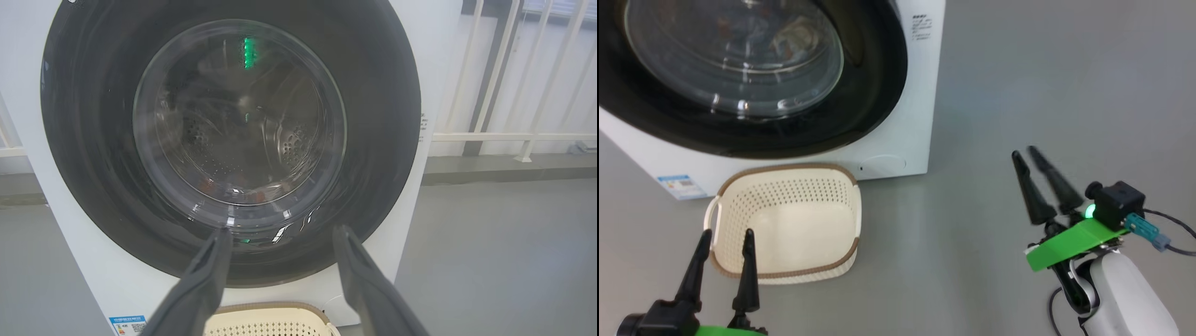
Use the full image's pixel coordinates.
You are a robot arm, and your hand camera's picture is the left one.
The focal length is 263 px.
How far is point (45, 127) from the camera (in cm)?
30.2
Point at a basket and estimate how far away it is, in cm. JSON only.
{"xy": [268, 307], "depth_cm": 49.7}
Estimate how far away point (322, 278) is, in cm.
49.8
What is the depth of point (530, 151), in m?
1.25
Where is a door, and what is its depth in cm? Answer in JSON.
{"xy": [376, 106], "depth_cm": 34.1}
